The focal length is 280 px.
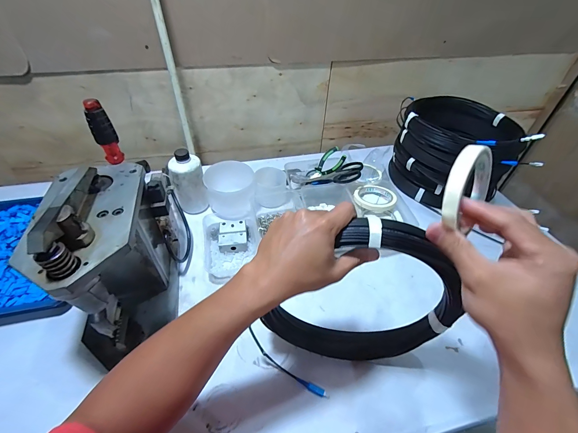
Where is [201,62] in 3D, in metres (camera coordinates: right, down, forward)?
(-0.238, -0.421, 0.754)

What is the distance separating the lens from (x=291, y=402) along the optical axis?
424mm

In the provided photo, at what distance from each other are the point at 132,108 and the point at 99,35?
0.22m

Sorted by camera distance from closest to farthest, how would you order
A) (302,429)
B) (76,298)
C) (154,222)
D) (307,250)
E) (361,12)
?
(307,250) → (76,298) → (302,429) → (154,222) → (361,12)

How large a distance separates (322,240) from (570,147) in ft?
4.48

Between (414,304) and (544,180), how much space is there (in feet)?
3.66

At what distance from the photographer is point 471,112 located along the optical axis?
2.417 ft

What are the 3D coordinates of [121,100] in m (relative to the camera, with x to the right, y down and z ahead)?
(-0.476, -0.330, 0.785)

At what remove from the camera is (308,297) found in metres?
0.55

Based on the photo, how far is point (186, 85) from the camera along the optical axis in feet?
2.58

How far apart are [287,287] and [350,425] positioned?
10.70 inches

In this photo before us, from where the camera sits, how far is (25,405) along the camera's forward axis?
1.387 feet

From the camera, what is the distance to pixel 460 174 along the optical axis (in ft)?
0.78

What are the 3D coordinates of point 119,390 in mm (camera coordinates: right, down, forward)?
(-167, 172, 273)

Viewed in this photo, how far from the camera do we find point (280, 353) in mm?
476

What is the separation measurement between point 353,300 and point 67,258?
0.47 m

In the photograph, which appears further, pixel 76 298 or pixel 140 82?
pixel 140 82

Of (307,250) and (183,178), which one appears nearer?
(307,250)

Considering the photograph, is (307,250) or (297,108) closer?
(307,250)

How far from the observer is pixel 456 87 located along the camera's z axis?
105.0 cm

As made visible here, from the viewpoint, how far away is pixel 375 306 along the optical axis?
1.791 ft

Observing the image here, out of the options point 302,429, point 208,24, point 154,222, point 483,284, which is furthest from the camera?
point 208,24

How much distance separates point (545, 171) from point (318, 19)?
1.15 metres
